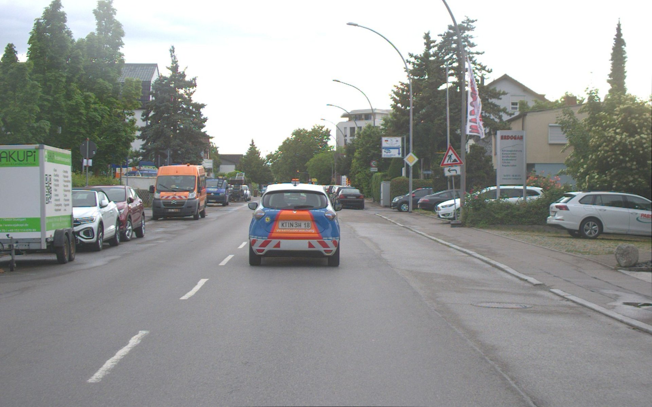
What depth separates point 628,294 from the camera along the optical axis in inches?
692

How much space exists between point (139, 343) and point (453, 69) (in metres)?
67.2

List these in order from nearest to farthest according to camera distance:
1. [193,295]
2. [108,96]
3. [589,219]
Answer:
[193,295] < [589,219] < [108,96]

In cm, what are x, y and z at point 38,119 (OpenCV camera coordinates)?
(-981, -273, 4001)

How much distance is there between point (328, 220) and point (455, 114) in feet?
180

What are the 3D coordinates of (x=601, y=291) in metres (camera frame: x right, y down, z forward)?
(4.36, 1.43, 18.27)

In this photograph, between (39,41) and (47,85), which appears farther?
(39,41)

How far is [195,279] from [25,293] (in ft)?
9.75

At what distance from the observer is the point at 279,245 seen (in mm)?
20819

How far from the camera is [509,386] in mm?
9157

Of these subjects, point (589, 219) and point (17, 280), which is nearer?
point (17, 280)

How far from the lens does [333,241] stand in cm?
2085

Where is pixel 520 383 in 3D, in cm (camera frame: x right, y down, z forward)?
(157, 146, 929)

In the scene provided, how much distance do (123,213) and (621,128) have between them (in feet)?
65.1

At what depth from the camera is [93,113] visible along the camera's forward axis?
149 ft

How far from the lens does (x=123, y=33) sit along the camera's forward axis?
2231 inches

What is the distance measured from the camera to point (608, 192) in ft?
115

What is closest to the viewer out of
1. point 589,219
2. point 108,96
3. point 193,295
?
point 193,295

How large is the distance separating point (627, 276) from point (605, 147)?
21794 mm

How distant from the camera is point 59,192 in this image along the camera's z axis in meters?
22.5

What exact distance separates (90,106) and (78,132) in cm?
112

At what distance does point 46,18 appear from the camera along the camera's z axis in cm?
4636

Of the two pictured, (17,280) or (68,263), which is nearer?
(17,280)
